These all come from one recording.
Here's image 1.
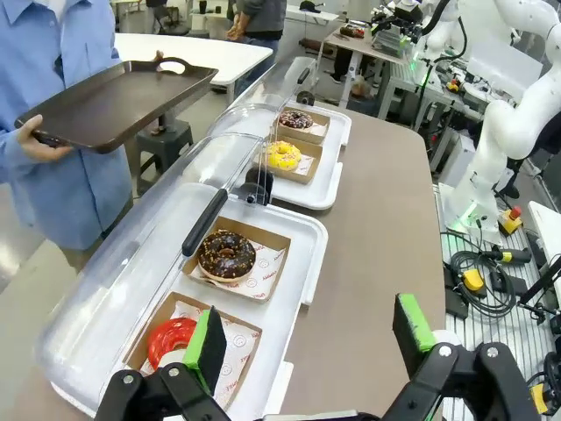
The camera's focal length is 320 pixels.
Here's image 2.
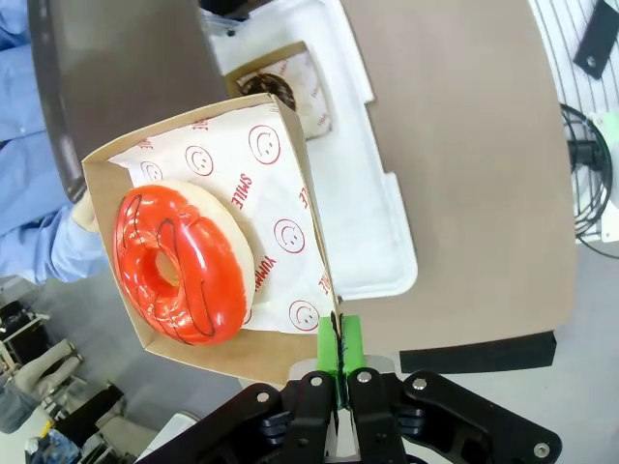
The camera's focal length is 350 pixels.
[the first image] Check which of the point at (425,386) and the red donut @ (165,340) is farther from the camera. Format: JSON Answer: {"estimate": "red donut @ (165,340)"}
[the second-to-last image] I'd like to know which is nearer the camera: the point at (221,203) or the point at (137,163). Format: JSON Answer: {"estimate": "point at (221,203)"}
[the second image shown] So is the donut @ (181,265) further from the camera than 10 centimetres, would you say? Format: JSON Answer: {"estimate": true}
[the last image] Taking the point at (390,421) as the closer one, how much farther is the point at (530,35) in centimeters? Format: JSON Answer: {"estimate_cm": 25.8}
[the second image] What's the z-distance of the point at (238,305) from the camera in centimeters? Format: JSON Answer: {"estimate_cm": 16.8}
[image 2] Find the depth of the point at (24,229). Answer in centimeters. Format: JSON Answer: {"estimate_cm": 48.5}
